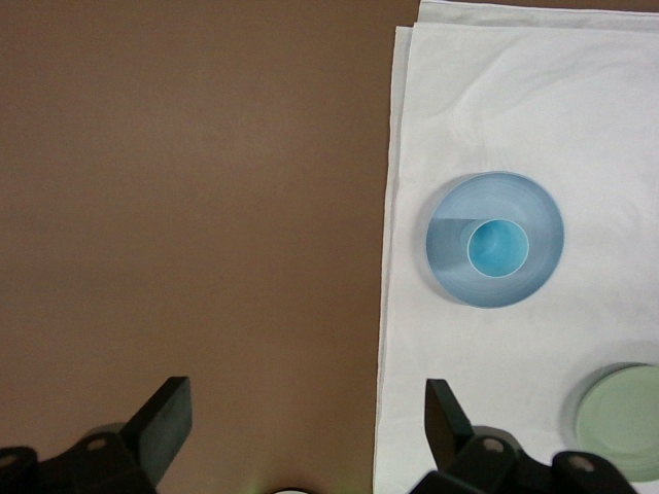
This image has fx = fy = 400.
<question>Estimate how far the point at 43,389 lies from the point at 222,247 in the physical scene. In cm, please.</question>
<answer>Measured point to point, the point at 222,247 and the point at 43,389 are 39.9 centimeters apart.</answer>
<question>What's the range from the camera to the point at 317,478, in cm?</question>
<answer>Along the camera's viewing axis, the point at 317,478 is 67.5 centimeters out.</answer>
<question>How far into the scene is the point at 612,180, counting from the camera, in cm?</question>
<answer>The point at 612,180 lies at roughly 56.9 centimeters from the camera.</answer>
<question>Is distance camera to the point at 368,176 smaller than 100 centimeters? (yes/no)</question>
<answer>yes</answer>
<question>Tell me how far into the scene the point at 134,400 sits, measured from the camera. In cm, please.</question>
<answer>Measured from the camera, the point at 134,400 is 66.1 centimeters away.</answer>
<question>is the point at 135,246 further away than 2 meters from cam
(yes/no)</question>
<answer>no</answer>
